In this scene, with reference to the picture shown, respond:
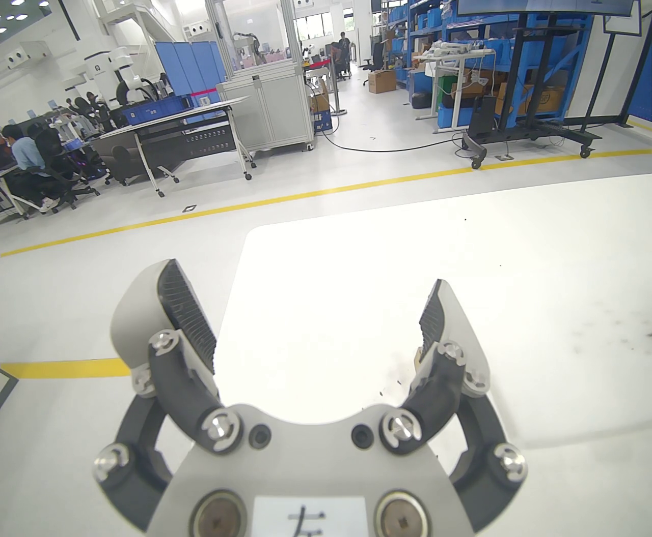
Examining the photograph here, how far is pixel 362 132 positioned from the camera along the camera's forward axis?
10.801 feet

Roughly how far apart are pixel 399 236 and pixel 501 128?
2499mm

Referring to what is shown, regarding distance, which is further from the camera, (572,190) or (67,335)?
(67,335)

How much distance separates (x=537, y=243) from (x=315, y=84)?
13.512 ft

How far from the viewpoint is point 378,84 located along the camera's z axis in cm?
526.7

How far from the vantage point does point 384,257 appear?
0.390 m

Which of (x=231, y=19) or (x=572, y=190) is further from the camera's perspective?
(x=231, y=19)

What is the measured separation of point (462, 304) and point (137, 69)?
14.467 ft

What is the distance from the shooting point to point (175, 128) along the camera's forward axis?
2.466m

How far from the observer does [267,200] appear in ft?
7.311

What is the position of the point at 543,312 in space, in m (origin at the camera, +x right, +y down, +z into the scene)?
(0.274, 0.054, 0.280)

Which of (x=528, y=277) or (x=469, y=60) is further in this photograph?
(x=469, y=60)

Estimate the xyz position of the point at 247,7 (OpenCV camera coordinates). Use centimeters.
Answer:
(-74.3, -281.8, 241.8)

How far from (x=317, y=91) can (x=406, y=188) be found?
252.3cm

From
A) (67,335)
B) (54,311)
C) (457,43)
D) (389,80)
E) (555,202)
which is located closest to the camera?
(555,202)

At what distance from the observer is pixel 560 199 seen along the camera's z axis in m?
0.422

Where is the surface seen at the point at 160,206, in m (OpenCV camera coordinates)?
(-1.643, -0.655, 2.505)

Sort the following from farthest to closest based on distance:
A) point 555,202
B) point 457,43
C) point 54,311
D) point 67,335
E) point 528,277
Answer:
point 457,43 > point 54,311 > point 67,335 > point 555,202 > point 528,277

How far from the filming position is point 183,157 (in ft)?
8.830

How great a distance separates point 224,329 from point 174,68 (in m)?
2.999

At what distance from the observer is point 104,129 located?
270.0 centimetres

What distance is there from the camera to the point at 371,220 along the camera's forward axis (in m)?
0.464

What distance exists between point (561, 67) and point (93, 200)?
5334 mm
